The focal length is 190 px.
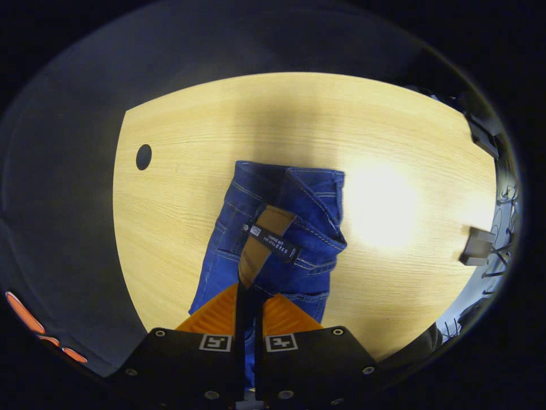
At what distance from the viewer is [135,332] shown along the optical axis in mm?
393

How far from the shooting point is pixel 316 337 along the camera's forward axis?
0.060m

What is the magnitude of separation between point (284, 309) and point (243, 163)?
0.561 ft

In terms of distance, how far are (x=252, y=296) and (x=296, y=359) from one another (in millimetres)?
64

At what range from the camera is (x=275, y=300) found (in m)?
0.101

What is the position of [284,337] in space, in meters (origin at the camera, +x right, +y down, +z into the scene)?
(0.008, 0.063, 0.061)

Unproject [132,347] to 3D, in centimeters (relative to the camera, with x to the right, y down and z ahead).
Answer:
(-52.0, 63.1, 34.7)

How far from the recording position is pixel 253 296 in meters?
0.105

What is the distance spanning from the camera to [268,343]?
0.057m

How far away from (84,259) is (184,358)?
0.502 metres

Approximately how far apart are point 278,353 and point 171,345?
0.044m

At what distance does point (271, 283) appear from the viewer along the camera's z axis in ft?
0.361

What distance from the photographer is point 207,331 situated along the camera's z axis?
65mm

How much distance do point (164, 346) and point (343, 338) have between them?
0.076 metres

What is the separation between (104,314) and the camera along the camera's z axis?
295 millimetres

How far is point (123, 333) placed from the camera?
0.339 m

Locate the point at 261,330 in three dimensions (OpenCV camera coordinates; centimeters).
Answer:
(-0.3, 6.8, 7.1)
